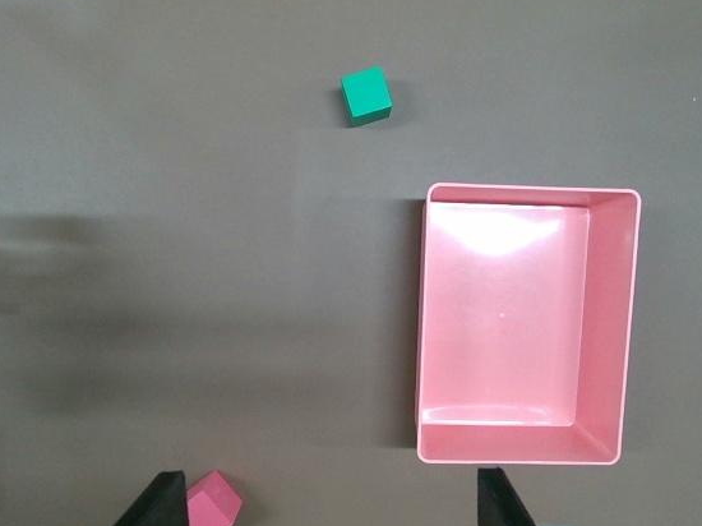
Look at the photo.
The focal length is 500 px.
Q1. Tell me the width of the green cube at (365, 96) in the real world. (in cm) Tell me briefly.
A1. To fit around the green cube at (365, 96), the fingers should spread 5.3cm.

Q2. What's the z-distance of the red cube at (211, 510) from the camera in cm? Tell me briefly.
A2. The red cube at (211, 510) appears at a camera distance of 60.8cm.

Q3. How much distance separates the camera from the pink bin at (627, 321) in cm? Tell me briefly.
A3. The z-distance from the camera to the pink bin at (627, 321) is 58.3cm.

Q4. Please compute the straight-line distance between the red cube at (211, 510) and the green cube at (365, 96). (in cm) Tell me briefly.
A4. As the crow flies, the red cube at (211, 510) to the green cube at (365, 96) is 53.9cm.

